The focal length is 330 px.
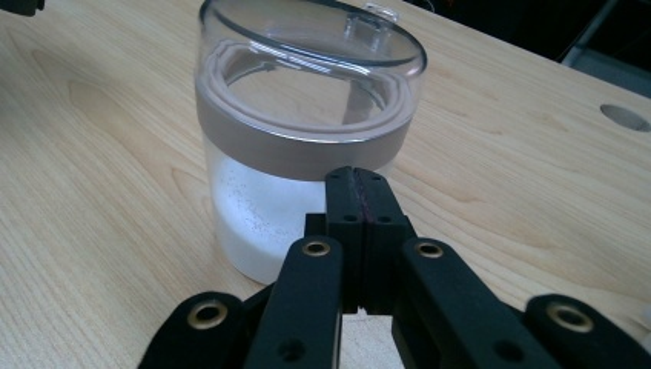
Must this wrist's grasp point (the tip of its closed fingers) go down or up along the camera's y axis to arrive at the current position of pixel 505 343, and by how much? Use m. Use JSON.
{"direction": "down", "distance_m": 0.017}

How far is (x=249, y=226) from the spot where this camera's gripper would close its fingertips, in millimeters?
51

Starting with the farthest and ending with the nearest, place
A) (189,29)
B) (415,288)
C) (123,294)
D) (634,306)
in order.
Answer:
(189,29) → (634,306) → (123,294) → (415,288)

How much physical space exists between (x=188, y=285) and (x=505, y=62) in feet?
1.389

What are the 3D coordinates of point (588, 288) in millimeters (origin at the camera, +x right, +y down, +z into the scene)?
(149, 59, 187)

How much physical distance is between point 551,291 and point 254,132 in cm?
18.1

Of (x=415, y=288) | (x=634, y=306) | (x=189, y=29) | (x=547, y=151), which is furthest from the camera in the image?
(x=189, y=29)

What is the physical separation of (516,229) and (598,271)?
4.9 cm

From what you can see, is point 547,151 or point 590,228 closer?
point 590,228

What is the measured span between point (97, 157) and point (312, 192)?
0.151 m

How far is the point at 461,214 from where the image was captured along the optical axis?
0.212m

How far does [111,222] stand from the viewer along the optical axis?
16.9 cm

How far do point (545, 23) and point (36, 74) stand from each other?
1605 millimetres

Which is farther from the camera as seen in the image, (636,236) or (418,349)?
(636,236)

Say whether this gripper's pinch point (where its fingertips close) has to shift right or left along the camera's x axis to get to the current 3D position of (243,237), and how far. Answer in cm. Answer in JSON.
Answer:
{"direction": "left", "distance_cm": 4.4}

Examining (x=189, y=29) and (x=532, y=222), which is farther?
(x=189, y=29)

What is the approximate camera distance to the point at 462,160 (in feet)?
0.826

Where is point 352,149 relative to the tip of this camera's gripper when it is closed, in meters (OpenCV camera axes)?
(0.001, -0.018, 0.003)

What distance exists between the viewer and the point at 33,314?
5.31 inches

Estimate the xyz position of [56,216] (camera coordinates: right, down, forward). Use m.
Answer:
(-0.136, 0.016, 0.167)

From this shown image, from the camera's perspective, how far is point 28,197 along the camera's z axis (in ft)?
0.565

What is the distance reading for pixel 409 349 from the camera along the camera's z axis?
0.229ft

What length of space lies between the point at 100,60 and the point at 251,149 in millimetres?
240

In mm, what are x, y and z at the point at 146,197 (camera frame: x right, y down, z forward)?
(-98, 7, 183)

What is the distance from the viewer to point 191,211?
182mm

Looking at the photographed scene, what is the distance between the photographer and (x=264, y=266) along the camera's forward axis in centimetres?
14.9

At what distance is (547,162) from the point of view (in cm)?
26.8
